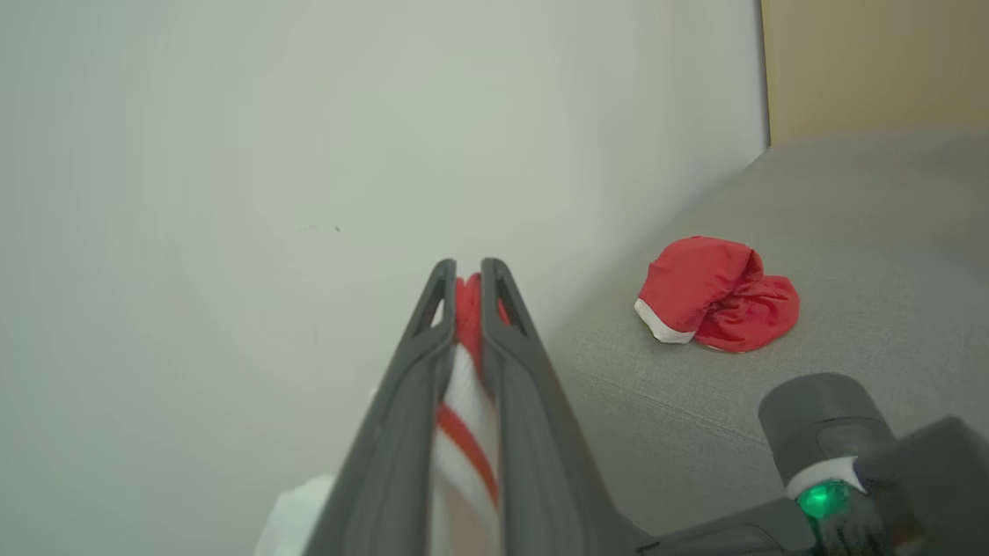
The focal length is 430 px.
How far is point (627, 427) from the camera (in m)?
0.528
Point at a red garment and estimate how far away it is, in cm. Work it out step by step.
Pixel: (712, 299)
Endpoints: (711, 346), (727, 241)
Size in pixels = √((727 - 711)² + (346 - 241)²) = 106 px
Real size ≈ 13.0 cm
Depth = focal length × real size / size in pixels = 430 × 13.0 / 106 = 52.7 cm
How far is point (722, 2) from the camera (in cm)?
113.9
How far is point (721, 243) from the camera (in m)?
0.513
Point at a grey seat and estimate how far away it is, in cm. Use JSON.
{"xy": [880, 215], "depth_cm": 66.0}
